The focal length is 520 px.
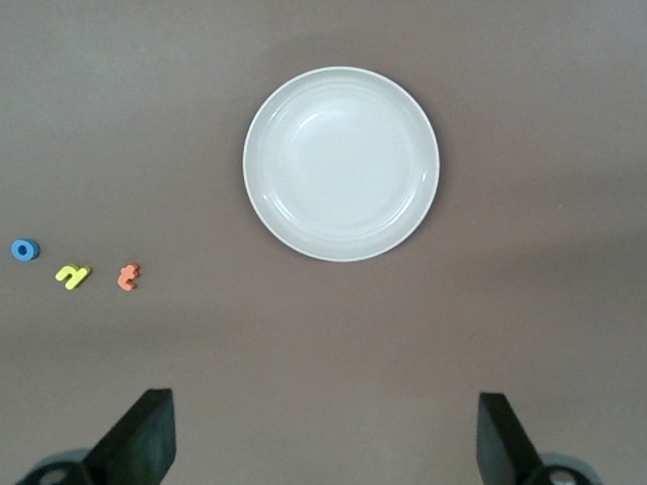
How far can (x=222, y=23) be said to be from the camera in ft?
1.683

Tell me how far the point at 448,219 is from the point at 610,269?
18.6 cm

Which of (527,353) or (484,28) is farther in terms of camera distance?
(527,353)

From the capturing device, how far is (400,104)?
502 mm

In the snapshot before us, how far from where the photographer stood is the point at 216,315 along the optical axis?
0.606m

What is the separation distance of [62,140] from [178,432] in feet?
1.206

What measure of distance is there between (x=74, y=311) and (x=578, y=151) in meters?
0.588

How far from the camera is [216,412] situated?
643 mm

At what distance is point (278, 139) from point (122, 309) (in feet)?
0.898

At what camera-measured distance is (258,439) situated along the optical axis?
2.124ft

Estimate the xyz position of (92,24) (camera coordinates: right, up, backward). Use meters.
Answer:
(-0.232, 0.221, -0.527)

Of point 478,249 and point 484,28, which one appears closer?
point 484,28

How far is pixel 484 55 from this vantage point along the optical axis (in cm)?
49.3

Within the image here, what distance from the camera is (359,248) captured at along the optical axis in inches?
21.60

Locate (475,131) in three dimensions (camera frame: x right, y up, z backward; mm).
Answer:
(156, 114, -515)

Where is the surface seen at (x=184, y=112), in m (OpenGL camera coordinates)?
(-0.143, 0.136, -0.543)

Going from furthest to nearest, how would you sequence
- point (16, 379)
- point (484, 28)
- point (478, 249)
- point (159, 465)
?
point (16, 379), point (478, 249), point (484, 28), point (159, 465)

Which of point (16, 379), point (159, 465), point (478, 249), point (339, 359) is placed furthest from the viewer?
point (16, 379)

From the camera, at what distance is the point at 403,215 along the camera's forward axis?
0.537 m

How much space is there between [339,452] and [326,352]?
0.443 feet

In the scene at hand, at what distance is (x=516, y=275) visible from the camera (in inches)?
21.73

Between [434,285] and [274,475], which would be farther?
[274,475]

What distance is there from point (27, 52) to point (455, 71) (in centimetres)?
43.9
